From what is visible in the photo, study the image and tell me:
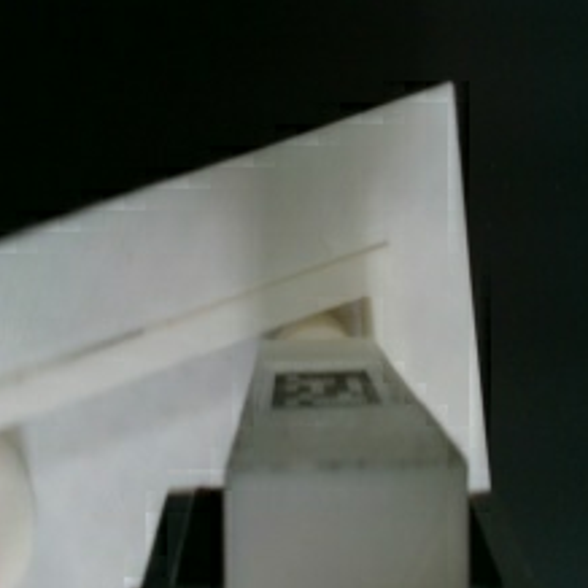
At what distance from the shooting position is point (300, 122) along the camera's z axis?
0.138m

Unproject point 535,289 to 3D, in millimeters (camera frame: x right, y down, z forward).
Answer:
(80, -1, 141)

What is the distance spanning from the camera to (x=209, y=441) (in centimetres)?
14.5

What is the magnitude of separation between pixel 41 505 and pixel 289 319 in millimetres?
99

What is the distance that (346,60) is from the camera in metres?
0.136

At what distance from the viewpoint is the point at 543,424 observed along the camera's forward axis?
144mm

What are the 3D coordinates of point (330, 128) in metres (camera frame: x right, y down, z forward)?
(0.010, -0.025, 0.112)

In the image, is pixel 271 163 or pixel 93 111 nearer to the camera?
pixel 271 163

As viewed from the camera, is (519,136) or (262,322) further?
(519,136)

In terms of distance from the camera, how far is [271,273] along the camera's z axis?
115 millimetres

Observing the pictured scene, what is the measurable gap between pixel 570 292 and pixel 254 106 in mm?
110

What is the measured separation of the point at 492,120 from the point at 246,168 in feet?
0.266

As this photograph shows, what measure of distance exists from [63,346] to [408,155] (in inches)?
3.86

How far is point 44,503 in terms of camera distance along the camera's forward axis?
0.148 metres

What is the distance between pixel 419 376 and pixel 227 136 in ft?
0.240

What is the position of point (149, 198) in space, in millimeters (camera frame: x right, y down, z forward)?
(-38, -14, 114)

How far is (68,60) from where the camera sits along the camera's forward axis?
0.454ft

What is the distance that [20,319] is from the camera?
0.386 ft

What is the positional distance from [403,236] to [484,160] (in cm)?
4.3

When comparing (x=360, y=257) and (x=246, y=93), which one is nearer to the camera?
(x=360, y=257)

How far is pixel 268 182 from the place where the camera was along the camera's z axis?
11.3 centimetres
